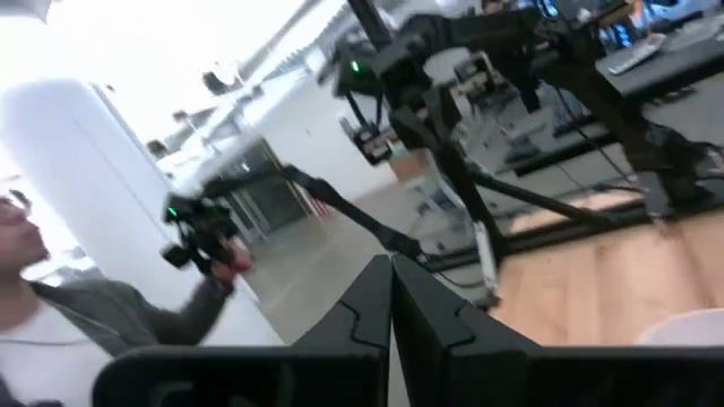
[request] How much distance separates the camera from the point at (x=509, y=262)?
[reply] 85.4cm
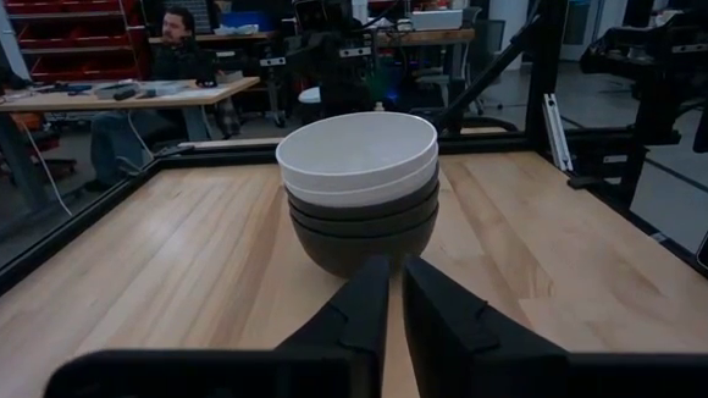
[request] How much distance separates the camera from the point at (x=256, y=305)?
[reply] 38.2cm
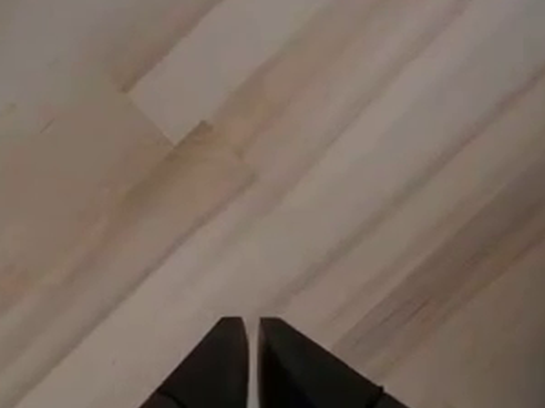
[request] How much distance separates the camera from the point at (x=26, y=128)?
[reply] 18.0cm
